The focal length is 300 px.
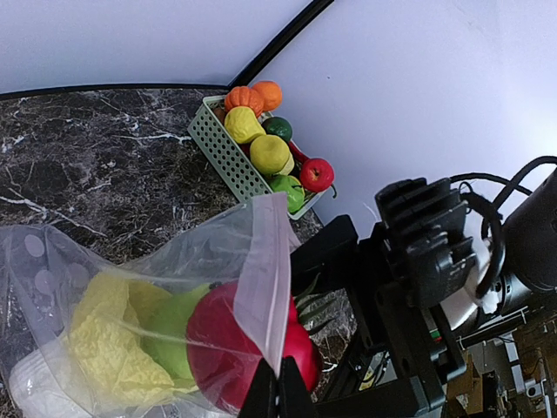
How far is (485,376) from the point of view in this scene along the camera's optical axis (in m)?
2.573

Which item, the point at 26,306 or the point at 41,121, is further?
the point at 41,121

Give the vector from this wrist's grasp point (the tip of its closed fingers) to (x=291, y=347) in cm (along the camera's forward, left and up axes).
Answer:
(3.3, -0.7, -0.8)

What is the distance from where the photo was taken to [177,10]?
45.6cm

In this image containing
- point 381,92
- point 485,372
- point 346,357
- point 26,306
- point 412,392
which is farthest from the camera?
point 485,372

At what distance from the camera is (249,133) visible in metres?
0.535

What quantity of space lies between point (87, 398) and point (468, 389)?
3568mm

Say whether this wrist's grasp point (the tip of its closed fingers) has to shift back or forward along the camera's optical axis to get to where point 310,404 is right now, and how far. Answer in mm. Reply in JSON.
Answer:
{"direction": "back", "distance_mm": 30}

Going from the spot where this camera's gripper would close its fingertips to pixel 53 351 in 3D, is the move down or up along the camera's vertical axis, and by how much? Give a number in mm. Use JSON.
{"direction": "down", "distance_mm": 97}

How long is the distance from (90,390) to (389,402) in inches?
11.14

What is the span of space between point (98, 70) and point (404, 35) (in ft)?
2.248

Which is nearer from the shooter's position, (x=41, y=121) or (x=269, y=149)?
(x=41, y=121)

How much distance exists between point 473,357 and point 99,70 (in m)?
4.115

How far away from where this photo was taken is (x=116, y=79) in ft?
1.694

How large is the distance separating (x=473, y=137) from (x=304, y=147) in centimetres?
45.6

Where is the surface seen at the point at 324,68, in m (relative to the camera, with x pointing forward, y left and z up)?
(0.723, -0.141, 0.375)

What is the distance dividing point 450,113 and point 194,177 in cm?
59.4

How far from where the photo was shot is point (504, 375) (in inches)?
107.99

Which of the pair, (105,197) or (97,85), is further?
(97,85)

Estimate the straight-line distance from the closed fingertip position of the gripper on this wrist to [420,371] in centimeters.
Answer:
7.4

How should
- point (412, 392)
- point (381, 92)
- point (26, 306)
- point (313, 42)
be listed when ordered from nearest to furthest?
point (412, 392) < point (26, 306) < point (381, 92) < point (313, 42)

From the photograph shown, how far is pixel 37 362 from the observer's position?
0.220 m

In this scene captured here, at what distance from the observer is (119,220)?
1.283 feet

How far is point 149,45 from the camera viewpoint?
1.626 ft

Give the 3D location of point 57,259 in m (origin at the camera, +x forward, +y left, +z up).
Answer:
(0.292, 0.257, -0.060)

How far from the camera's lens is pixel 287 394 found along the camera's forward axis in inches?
2.67

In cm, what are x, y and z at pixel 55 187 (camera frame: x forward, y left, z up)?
(33.7, 29.8, 3.1)
